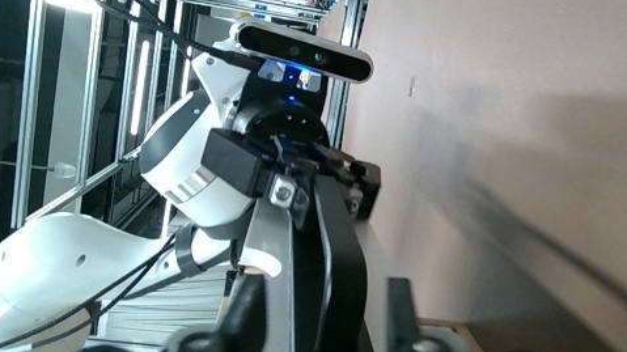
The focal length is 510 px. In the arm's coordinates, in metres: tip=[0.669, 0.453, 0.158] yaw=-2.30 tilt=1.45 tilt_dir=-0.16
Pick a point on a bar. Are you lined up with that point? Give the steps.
Bar: at (331, 262)
Spot straight below the gripper: (334, 306)
Error right in the image ≈ 0.007 m
Error up in the image ≈ 0.012 m
Image right, in the arm's axes = (cos(yaw), sin(yaw)) = (cos(-2.30), sin(-2.30)) = (-0.666, -0.746)
Image up, in the arm's axes = (-sin(yaw), cos(yaw)) = (0.746, -0.666)
Move = error right · image right + error up · image up = 0.007 · (-0.666, -0.746) + 0.012 · (0.746, -0.666) = (0.004, -0.013) m
Target = tip + move = (0.669, 0.453) + (0.004, -0.013) = (0.673, 0.440) m
Distance to move = √(0.004² + (-0.013)²) = 0.014 m
Lined up (within 0.02 m)? 0.014 < 0.02, so yes
